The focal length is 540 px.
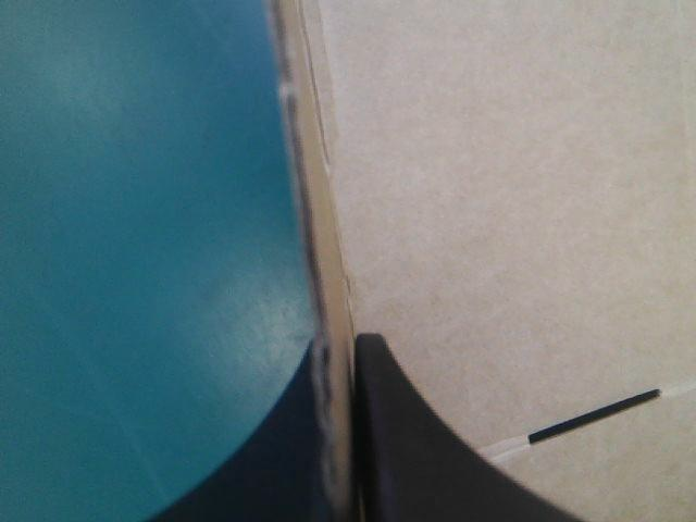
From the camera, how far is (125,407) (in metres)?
0.280

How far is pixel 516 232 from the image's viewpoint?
0.764 ft

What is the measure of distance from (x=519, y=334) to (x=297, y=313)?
0.333 feet

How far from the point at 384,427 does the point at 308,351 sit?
0.182m

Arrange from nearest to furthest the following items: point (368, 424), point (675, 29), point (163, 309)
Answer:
point (368, 424) < point (675, 29) < point (163, 309)

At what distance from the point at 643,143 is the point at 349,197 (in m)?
0.122

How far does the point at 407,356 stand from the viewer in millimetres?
250

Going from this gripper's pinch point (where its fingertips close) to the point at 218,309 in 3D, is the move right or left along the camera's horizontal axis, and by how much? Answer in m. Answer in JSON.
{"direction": "left", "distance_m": 0.063}

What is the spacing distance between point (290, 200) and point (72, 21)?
0.126 m

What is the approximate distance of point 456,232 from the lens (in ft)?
0.777

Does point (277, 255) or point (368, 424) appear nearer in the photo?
point (368, 424)

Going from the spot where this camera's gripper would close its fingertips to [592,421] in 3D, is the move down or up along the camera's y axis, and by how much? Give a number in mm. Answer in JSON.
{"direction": "down", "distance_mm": 52}

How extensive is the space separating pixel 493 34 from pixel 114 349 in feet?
0.759

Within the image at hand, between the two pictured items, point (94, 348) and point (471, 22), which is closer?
point (471, 22)

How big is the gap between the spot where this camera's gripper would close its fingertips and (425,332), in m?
0.133

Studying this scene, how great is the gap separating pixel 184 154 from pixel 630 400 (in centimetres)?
22.7

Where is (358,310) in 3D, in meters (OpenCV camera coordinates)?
(0.007, 0.036, 0.250)

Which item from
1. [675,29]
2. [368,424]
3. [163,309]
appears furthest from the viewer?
[163,309]

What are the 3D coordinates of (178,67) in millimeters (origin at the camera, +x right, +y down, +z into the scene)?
(-73, -74, 241)

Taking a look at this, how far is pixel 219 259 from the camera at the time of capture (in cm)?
25.6

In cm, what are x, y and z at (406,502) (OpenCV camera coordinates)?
(0.7, 3.0, 6.1)

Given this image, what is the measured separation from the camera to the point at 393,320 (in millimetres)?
248

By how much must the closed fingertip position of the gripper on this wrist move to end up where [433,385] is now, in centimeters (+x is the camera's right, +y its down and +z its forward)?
(4.0, 3.9, 13.1)

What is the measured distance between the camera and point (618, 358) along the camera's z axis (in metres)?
0.235

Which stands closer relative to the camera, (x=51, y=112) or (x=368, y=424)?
(x=368, y=424)

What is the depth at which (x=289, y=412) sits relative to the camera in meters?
0.085

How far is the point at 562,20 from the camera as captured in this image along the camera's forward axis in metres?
0.216
